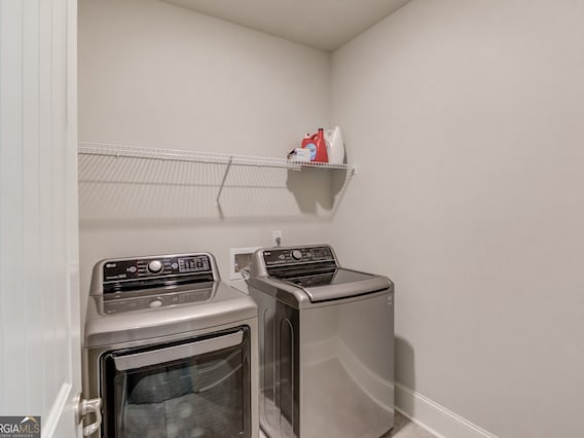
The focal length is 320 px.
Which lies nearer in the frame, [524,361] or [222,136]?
[524,361]

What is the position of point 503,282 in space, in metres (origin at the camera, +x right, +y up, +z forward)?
(1.00, -0.30, 1.46)

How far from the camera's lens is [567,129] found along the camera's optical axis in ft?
4.08

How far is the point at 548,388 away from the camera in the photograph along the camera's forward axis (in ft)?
4.27

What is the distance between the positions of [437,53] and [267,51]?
1180 millimetres

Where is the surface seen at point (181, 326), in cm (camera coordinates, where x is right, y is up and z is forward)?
(-42, -41, 123)

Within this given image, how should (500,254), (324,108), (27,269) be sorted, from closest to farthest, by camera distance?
(27,269)
(500,254)
(324,108)

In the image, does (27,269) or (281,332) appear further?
(281,332)

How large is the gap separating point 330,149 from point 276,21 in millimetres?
932

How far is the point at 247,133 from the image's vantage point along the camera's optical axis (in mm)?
2231

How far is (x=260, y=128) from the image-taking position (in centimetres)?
228

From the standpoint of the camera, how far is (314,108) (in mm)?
2524

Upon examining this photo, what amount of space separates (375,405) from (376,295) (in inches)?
23.3

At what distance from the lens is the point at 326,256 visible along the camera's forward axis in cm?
224

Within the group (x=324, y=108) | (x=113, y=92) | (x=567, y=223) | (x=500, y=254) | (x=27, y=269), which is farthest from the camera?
(x=324, y=108)

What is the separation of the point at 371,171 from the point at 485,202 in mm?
818

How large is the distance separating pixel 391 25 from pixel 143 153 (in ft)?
5.74

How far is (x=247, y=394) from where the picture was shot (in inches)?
55.2

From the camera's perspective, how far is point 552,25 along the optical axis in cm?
128

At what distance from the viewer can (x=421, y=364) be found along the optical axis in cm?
186

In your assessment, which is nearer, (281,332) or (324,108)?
(281,332)

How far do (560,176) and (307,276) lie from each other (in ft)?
4.39

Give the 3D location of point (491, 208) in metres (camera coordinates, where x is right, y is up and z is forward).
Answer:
(0.97, 0.05, 1.50)
